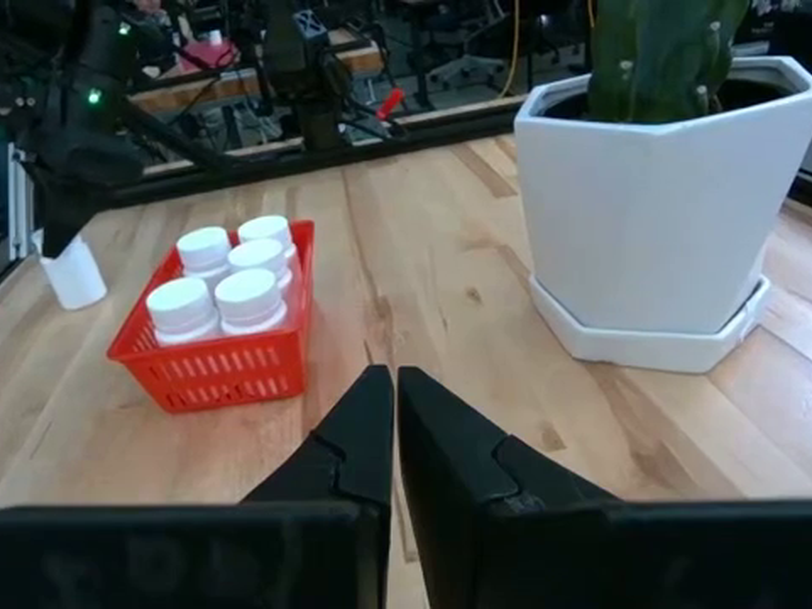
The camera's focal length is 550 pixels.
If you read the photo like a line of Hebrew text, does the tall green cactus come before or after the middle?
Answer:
before
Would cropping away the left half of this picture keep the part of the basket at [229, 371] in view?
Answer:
no
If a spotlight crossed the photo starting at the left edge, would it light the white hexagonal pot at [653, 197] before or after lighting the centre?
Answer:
after
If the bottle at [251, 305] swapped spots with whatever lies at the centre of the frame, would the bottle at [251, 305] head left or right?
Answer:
right
